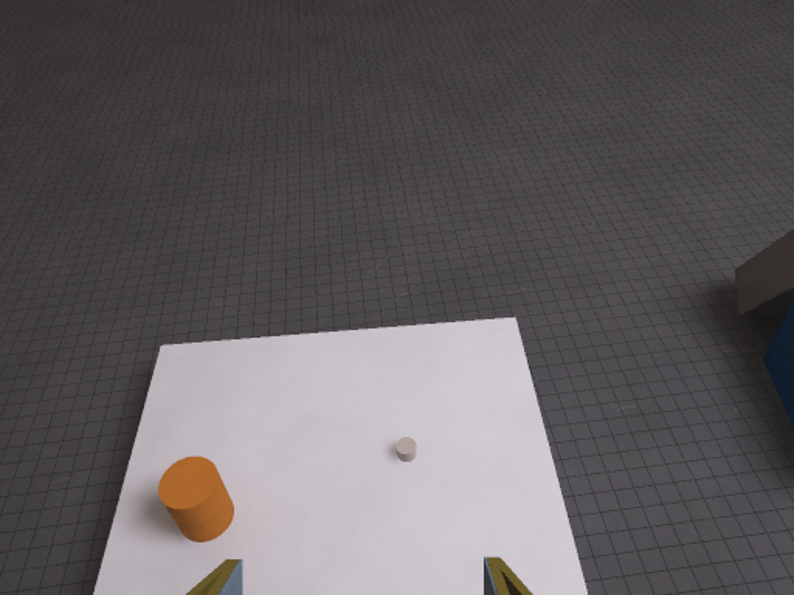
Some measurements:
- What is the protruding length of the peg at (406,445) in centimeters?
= 0.6
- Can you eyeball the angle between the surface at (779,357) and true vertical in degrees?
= 0
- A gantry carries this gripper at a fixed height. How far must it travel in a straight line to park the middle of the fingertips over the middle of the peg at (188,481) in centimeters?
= 10.7
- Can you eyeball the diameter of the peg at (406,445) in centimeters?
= 0.9
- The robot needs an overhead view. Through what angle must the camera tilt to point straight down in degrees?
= 46
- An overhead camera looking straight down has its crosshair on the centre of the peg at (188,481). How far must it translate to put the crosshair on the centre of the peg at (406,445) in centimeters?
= 9.0
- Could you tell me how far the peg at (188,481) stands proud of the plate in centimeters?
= 2.8
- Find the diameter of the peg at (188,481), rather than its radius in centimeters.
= 2.3
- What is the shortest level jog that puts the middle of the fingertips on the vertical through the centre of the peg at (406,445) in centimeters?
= 9.9
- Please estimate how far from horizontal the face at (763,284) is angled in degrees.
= 90
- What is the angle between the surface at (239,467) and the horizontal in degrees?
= 0
